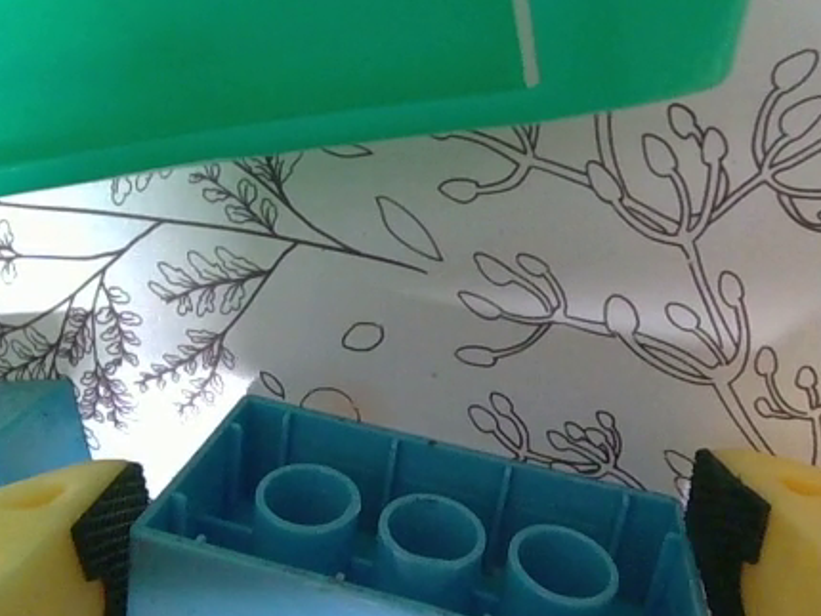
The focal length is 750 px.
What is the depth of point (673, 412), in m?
0.10
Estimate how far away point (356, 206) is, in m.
0.10
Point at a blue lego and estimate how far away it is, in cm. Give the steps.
Position in the image: (314, 538)
Opposite edges: (132, 530), (684, 530)
Span in pixels = 684 - 132 = 552 px
Physical span ≈ 6.5 cm
Distance from the camera = focal length · physical span / span in pixels = 750 · 6.5 / 552 = 8.8 cm
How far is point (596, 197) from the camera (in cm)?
9.3
